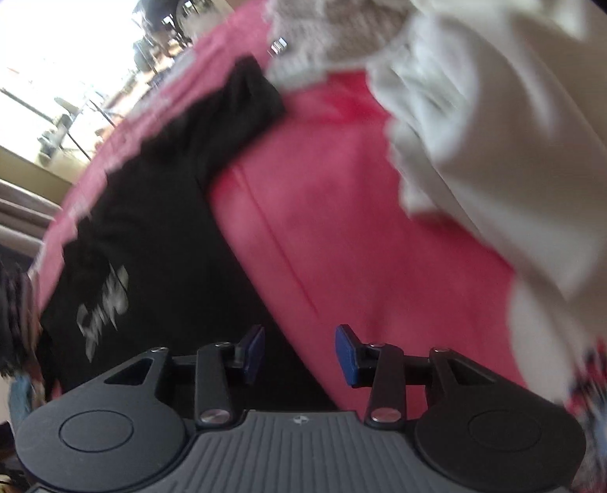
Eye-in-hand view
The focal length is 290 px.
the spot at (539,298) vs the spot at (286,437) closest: the spot at (286,437)
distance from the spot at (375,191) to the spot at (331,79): 145 millimetres
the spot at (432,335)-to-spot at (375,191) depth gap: 47 millimetres
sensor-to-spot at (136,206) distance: 336 millimetres
